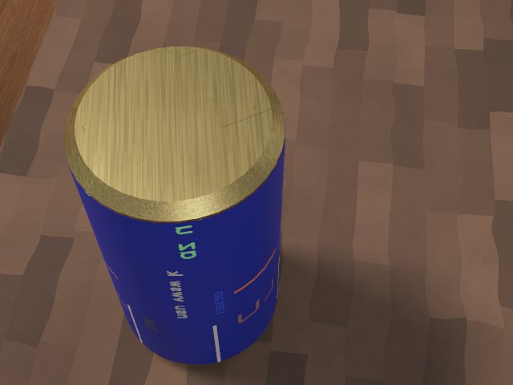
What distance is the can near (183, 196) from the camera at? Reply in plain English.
The distance from the camera to the can near (183, 196) comes out to 201 millimetres.
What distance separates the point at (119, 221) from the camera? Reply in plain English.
The z-distance from the camera to the point at (119, 221) is 208 millimetres.
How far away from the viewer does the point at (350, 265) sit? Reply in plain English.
The distance from the camera to the point at (350, 265) comes out to 326 millimetres.
